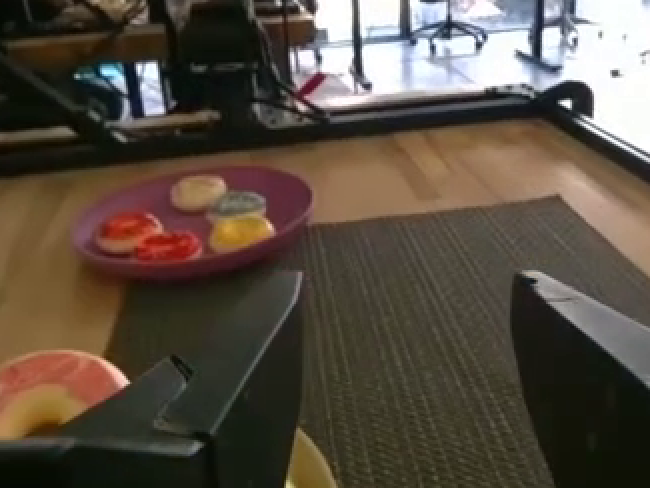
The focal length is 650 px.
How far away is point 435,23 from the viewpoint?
452.8 cm

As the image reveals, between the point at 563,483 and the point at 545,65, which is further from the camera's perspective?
the point at 545,65

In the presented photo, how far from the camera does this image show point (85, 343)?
1.380 ft

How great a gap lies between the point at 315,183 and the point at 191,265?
0.674 feet

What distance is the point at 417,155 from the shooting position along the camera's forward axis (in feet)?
2.253

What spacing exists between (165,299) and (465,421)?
0.228 meters

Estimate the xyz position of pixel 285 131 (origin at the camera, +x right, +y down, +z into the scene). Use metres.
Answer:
(-0.045, -0.130, 0.742)

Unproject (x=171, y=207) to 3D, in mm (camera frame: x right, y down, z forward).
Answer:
(-137, -34, 592)

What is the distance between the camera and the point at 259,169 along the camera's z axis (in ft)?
2.001

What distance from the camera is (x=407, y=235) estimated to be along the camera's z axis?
1.719 ft

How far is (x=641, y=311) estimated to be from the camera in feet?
1.326

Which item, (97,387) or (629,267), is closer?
(97,387)

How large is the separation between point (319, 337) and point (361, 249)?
4.65 inches

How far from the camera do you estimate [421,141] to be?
0.726 m

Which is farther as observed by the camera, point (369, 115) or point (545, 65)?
point (545, 65)

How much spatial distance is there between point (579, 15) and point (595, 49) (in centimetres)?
32.2

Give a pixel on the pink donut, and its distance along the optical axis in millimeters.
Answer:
[35,395], 299 millimeters

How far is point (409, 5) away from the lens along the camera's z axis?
448.5cm
